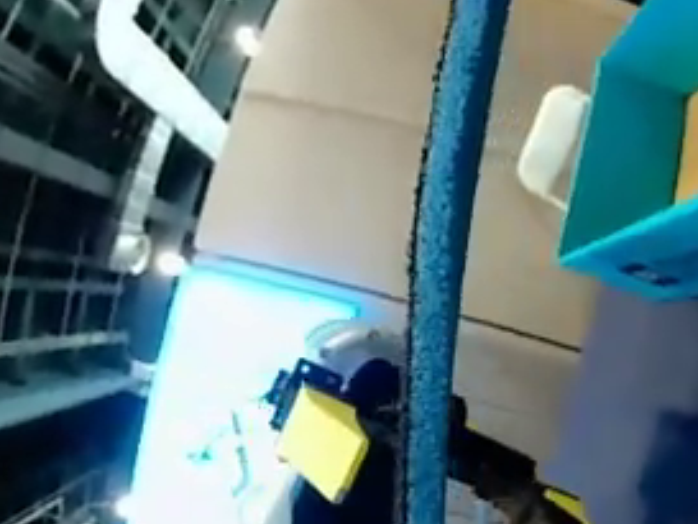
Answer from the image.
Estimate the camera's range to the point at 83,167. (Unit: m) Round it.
5.3 metres
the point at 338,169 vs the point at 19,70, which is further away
the point at 19,70
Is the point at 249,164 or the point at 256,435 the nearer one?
the point at 256,435
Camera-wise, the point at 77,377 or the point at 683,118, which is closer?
the point at 683,118
